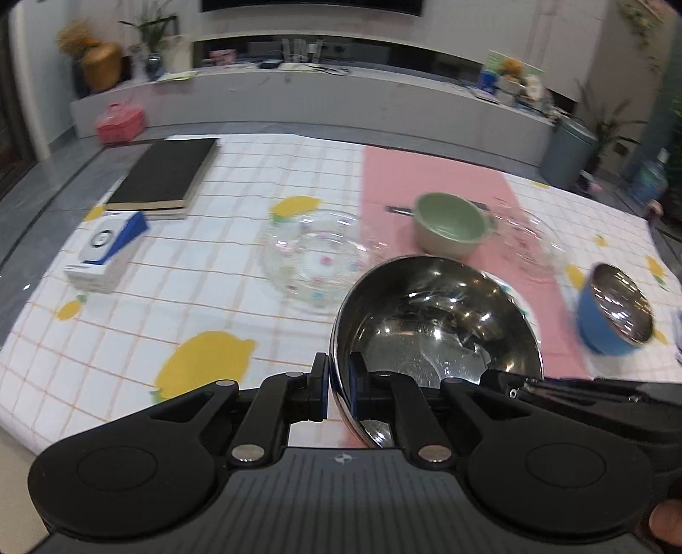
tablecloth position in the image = (128, 333)
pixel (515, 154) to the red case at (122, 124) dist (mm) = 2247
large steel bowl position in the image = (435, 324)
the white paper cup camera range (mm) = white paper cup not found
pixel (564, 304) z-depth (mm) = 354
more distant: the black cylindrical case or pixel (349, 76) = no black cylindrical case visible
